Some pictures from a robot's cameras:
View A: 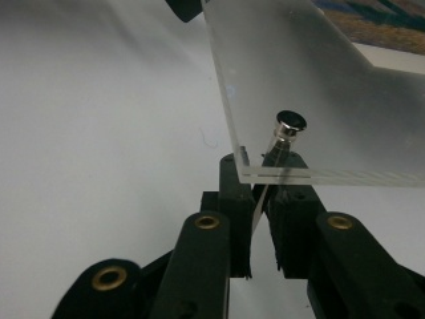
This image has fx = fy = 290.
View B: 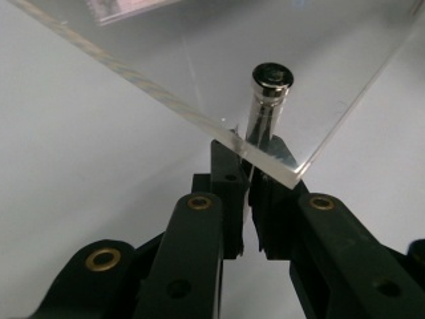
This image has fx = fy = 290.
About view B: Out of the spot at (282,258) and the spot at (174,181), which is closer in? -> The spot at (282,258).
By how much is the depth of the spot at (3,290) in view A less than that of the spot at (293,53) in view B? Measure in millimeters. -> 75 mm.
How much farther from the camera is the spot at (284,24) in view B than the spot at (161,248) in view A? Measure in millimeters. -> 71 mm.
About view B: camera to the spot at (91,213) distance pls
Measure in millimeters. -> 119 mm.
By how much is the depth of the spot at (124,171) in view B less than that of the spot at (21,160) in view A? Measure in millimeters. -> 22 mm.
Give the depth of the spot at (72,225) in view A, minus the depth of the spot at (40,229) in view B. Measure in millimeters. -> 24 mm.
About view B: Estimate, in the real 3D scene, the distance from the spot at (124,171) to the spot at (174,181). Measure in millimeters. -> 23 mm.
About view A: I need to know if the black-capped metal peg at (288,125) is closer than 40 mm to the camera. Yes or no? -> No.
